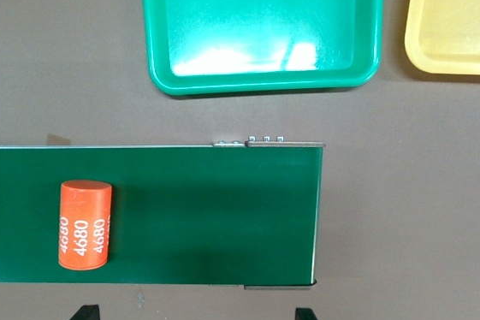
the orange cylinder est. width	1.8 inches.
length estimate for the orange cylinder	3.5 inches.
the green tray @ (205, 215) distance to camera	13.7 inches.
camera-to-orange cylinder distance	12.3 inches.
